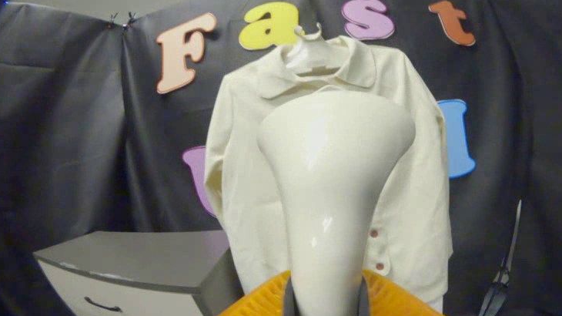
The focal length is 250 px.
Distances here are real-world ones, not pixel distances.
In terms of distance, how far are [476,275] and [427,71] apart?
98.0cm

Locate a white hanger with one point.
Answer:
[311,46]

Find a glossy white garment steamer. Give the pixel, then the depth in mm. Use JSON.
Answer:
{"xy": [330, 183], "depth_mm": 110}

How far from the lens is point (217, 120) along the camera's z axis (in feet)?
1.509

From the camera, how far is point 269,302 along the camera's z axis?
0.099 meters

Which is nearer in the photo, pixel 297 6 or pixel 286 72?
pixel 286 72

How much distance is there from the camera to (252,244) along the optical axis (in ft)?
1.310

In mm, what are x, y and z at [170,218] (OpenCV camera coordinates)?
(-398, 236, 810)

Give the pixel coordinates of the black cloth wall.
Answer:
(55,129)

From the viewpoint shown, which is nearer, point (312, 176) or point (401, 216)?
point (312, 176)

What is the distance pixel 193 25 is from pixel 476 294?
1.751m

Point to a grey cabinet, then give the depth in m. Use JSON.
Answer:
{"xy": [140, 276], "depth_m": 0.301}

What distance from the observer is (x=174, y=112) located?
31.40 inches

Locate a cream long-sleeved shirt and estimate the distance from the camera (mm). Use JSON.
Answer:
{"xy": [417, 183], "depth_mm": 381}

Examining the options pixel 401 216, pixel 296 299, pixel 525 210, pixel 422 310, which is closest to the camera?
pixel 422 310

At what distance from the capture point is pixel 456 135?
703 mm

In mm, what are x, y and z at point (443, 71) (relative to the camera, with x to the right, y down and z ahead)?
(565, -370, 721)

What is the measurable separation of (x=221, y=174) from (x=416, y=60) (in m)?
0.772

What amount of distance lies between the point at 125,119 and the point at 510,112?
1.411m

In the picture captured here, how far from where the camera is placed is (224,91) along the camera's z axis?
47.5 centimetres

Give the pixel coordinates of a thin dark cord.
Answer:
(503, 276)

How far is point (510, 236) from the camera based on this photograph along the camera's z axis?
2.214 feet

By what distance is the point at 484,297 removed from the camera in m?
0.711
